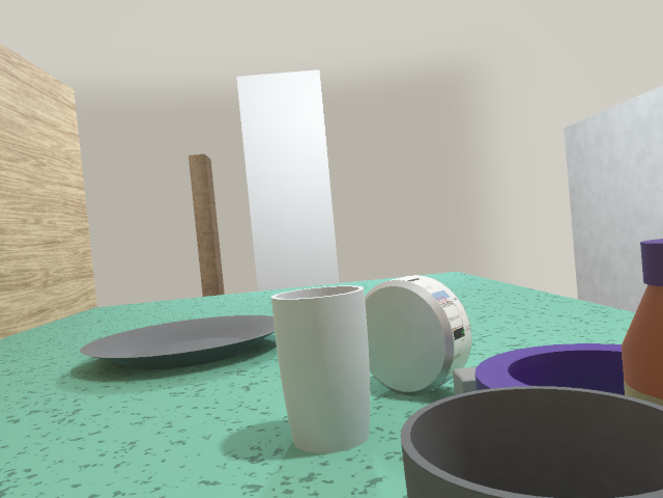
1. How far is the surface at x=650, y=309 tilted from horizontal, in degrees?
66°.
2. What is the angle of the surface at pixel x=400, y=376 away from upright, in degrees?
0°.
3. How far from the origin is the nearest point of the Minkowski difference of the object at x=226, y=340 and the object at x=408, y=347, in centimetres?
15.8 cm.
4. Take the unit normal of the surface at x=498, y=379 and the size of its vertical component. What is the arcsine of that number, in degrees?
90°.
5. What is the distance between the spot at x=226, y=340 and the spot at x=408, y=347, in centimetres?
33.2 cm.
